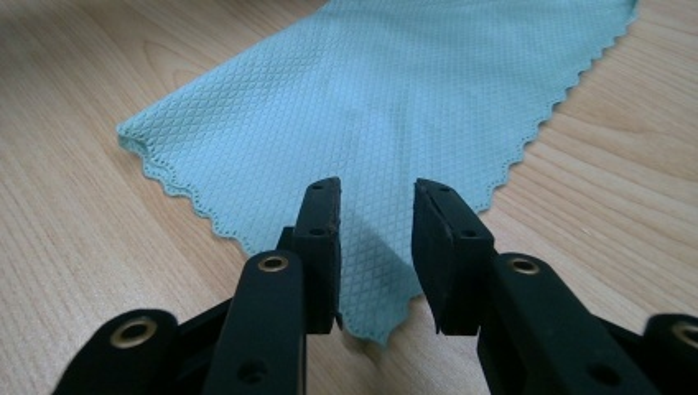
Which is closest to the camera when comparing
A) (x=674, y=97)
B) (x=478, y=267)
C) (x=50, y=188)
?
(x=478, y=267)

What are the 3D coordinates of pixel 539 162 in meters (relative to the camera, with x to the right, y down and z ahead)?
(0.076, -0.014, 0.143)

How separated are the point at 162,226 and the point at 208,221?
15mm

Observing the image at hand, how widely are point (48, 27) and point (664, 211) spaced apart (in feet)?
0.959

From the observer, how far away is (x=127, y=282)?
0.112 meters

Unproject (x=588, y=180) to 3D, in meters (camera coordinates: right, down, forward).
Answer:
(0.093, -0.007, 0.138)

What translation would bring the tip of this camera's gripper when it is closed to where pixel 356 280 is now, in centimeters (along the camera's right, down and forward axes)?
(-0.6, 2.0, 0.2)

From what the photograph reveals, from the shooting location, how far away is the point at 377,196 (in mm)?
131

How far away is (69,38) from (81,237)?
0.122 m

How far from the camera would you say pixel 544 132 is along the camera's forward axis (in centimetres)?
15.2

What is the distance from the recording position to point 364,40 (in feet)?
0.600

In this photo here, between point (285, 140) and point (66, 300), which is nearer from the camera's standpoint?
point (66, 300)

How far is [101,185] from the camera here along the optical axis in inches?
5.18

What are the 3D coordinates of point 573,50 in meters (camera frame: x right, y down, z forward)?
(0.116, -0.076, 0.183)

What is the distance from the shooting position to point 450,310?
73 millimetres

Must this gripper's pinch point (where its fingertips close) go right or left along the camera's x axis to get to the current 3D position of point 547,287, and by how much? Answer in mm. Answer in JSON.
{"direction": "right", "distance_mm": 25}

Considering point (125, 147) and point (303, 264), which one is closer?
point (303, 264)

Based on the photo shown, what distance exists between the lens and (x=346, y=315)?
4.24 inches

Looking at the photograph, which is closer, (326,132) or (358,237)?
(358,237)

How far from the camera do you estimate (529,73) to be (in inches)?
6.72

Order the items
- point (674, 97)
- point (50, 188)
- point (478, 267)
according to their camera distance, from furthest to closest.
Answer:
point (674, 97), point (50, 188), point (478, 267)

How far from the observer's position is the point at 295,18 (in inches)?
7.65

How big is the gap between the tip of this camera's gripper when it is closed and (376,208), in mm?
17

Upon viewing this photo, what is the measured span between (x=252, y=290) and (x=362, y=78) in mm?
129

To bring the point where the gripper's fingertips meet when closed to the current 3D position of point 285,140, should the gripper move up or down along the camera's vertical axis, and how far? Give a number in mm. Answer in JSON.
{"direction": "up", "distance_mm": 30}
